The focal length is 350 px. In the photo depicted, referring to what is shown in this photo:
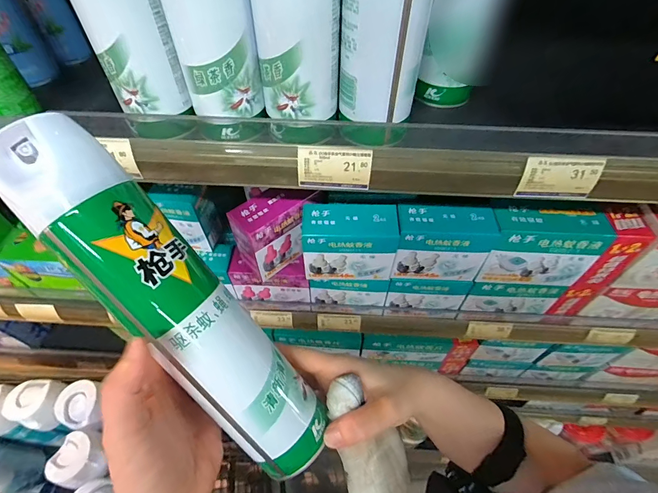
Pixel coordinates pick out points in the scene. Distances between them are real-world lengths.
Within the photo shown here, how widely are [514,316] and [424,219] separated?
264mm

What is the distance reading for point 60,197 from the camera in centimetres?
20.2

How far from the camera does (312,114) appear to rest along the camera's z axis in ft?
0.959

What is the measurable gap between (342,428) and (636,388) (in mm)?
871

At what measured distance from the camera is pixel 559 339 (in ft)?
1.911

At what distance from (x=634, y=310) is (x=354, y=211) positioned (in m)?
0.456

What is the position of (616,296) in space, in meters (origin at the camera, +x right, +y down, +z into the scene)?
(0.405, 0.070, 0.494)

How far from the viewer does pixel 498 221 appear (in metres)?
0.407

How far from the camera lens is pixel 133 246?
0.207 meters

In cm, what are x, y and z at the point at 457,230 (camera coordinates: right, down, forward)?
(14.8, -1.9, 40.1)

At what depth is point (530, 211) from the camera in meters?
0.417

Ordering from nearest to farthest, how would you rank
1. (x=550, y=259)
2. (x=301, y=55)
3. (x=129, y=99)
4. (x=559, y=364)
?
(x=301, y=55)
(x=129, y=99)
(x=550, y=259)
(x=559, y=364)

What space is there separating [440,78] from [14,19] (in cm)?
43.8

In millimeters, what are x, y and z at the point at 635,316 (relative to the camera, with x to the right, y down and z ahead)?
(469, 107, 538)

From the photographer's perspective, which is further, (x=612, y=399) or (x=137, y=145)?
(x=612, y=399)

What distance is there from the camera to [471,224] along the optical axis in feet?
1.328

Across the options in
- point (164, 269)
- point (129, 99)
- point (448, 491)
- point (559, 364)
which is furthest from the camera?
point (559, 364)

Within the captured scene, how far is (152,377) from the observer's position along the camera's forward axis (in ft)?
0.752

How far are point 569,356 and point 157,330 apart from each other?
29.17 inches

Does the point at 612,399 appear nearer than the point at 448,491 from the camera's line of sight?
No

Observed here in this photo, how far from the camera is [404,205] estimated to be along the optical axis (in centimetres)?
41.8

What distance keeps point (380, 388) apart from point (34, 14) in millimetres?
528
